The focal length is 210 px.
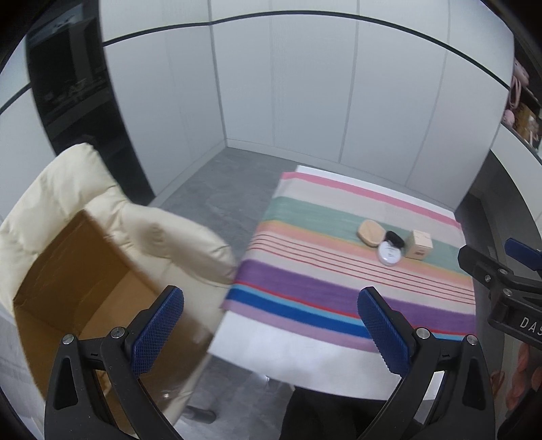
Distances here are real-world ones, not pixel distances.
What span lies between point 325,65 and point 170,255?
1.14m

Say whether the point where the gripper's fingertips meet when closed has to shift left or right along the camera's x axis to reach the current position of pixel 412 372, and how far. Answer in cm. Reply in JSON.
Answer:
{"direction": "right", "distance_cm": 4.6}

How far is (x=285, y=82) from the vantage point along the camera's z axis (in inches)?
39.70

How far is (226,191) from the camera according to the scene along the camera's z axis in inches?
48.98

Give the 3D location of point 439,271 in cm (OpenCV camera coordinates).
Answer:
(40.4, 10.3, 36.4)

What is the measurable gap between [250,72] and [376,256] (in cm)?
126.6

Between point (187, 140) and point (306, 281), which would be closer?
point (306, 281)

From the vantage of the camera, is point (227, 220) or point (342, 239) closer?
point (342, 239)

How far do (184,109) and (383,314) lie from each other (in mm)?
1367

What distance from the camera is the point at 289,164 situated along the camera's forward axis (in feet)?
4.58

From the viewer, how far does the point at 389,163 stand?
108.3 centimetres

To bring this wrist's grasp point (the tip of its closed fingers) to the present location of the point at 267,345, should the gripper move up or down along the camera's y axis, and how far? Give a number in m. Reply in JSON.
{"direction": "down", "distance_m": 0.158}

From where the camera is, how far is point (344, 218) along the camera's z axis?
473 mm

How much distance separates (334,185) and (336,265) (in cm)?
25.3

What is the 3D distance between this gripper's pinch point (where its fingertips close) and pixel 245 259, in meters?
0.30

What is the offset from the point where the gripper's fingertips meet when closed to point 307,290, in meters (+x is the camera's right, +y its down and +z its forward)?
(0.069, 0.079, 0.236)

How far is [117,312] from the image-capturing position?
359 mm

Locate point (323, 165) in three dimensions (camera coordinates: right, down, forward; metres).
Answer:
(0.368, -0.431, 1.343)

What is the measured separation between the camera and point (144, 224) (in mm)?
398

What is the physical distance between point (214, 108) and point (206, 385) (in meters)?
1.61

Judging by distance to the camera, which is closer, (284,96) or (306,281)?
(306,281)

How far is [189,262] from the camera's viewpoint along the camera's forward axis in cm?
40.8

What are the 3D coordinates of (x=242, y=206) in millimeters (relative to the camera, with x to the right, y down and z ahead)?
(-151, -126, 1158)

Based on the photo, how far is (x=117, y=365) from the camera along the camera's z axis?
43 millimetres

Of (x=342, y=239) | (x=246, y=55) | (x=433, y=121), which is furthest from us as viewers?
(x=246, y=55)

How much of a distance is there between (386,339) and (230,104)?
5.136 feet

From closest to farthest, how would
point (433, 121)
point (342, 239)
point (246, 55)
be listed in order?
point (342, 239) → point (433, 121) → point (246, 55)
